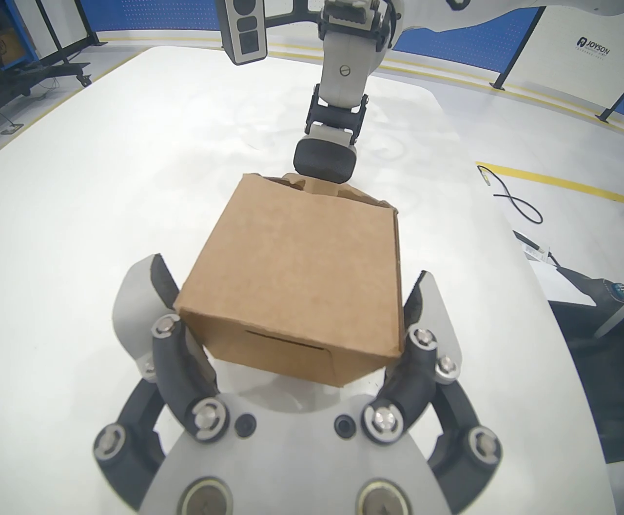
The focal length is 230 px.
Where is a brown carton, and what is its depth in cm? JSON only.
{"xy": [293, 285], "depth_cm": 8.3}
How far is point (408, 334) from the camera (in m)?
0.081
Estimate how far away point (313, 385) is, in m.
0.140
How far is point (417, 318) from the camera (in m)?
0.089
